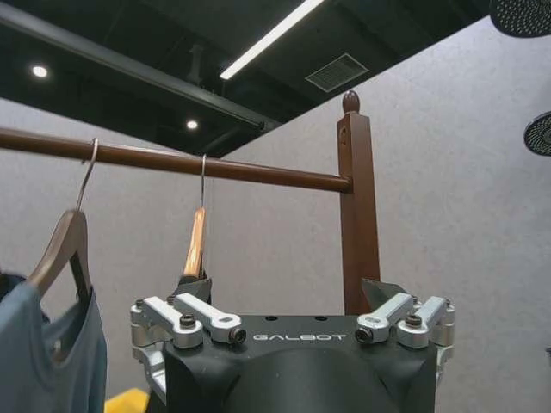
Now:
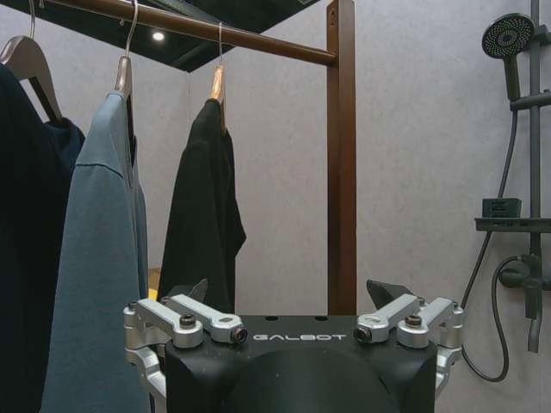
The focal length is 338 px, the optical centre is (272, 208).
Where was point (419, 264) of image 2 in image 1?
[476, 396]
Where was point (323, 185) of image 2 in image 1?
hidden
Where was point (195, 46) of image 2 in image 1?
[225, 132]
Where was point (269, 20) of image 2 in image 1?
[295, 107]
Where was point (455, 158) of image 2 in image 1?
[507, 264]
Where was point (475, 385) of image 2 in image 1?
out of view
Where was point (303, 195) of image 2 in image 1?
[329, 295]
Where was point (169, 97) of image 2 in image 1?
[193, 185]
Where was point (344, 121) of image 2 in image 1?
[365, 262]
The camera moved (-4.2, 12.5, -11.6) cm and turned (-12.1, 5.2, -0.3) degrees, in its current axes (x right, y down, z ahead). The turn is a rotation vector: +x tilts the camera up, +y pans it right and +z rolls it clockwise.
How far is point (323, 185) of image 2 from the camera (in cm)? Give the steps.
Same point in image 1: hidden, so can't triangulate
Estimated depth ~ 146.7 cm
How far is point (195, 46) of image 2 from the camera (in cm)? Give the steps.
Same point in image 1: (225, 132)
Lens distortion: small
Corrected for the turn = (225, 132) rotated by (12.1, -5.2, 0.3) degrees = (189, 49)
Shift in x = 189 - 195 = -6 px, too small to triangulate
Estimated depth ~ 493.4 cm
